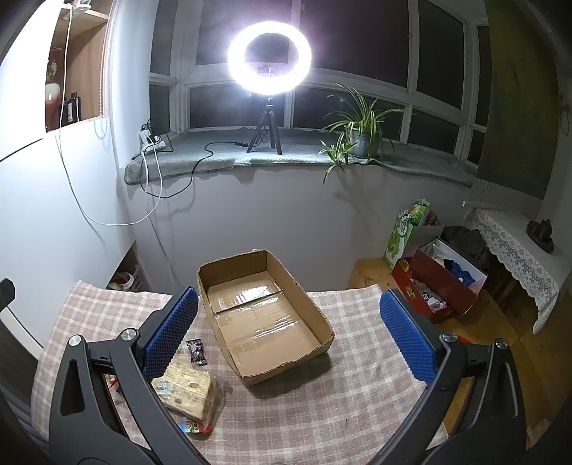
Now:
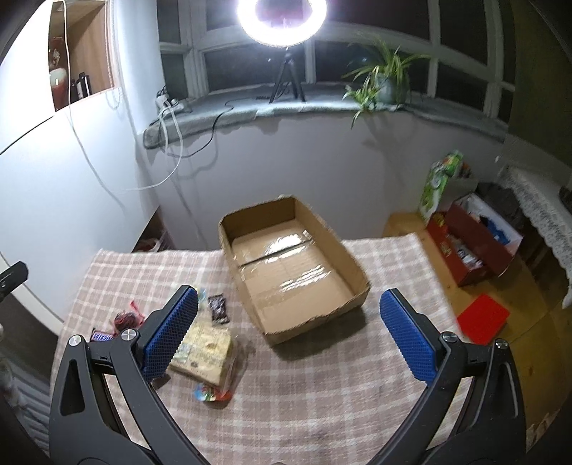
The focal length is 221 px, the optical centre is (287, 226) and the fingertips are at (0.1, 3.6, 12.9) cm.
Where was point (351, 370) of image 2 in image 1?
[319, 407]
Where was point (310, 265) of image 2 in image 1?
[279, 315]
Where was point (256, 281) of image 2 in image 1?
[231, 328]
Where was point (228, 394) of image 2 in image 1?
[209, 427]
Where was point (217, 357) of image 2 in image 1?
[200, 395]
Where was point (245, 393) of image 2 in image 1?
[224, 427]
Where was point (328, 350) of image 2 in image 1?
[297, 390]
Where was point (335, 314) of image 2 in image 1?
[303, 359]
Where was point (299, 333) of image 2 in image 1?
[271, 375]
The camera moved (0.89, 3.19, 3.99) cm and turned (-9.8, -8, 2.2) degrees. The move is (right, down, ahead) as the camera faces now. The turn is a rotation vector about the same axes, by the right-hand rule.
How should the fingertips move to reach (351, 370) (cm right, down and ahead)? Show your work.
Same point in image 1: (319, 407)
Lens distortion: too large to triangulate
Depth by eye ~ 24.4 cm
Right of the camera ~ 8.7 cm
Down from the camera ~ 19.7 cm
Offset = (right, down, depth) - fingertips = (8.7, 19.7, 24.4) - (0.1, 3.6, 12.9) = (8.6, 16.1, 11.5) cm
Is that point where the fingertips would close? no
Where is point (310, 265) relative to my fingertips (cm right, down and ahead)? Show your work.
Same point in image 1: (279, 315)
Lens distortion: small
Corrected for the turn = (279, 315) rotated by (9.8, 8, -2.2) degrees = (312, 273)
Shift in y = 273 - 265 = 8 px, too small to triangulate
Depth by eye ~ 38.8 cm
Right of the camera ~ 4.1 cm
Down from the camera ~ 7.0 cm
Offset = (right, down, depth) - fingertips = (4.1, 7.0, 38.8) - (0.1, 3.6, 12.9) = (4.0, 3.4, 25.9) cm
Is that point where the fingertips would close? no
